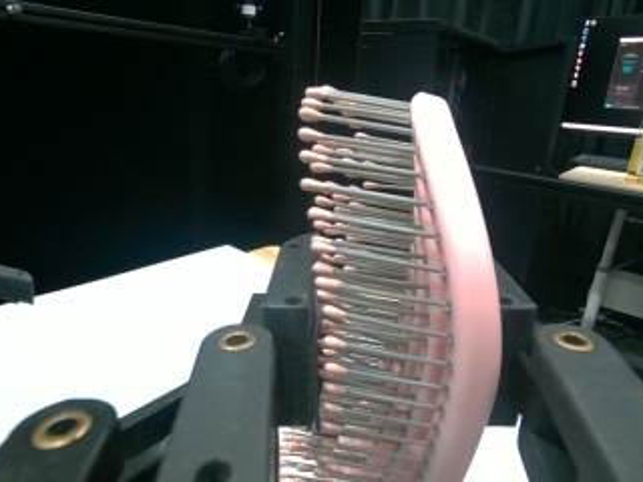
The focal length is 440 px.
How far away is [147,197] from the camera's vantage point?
1311mm

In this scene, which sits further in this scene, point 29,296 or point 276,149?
point 276,149

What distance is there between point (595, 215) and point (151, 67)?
63.13 inches

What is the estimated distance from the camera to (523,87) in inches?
64.67

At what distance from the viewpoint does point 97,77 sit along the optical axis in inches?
43.94

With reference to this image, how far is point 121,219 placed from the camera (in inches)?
50.16

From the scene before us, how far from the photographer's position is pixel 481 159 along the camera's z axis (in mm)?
1975

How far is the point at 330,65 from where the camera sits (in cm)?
141.5

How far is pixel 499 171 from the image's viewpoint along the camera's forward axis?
1083 millimetres

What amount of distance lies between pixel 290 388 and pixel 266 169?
1.556 metres

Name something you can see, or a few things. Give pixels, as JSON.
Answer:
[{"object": "hairbrush", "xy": [437, 292]}]

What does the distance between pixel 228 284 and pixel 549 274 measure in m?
1.566

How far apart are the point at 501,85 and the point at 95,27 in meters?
1.512

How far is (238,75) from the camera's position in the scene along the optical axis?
4.605 ft

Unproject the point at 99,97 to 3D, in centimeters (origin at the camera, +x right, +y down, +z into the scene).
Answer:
(-56.5, -36.7, 113.5)

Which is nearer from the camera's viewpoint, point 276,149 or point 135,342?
point 135,342

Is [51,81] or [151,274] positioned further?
[51,81]

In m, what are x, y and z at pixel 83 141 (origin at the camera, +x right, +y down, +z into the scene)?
(-0.606, -0.254, 1.138)
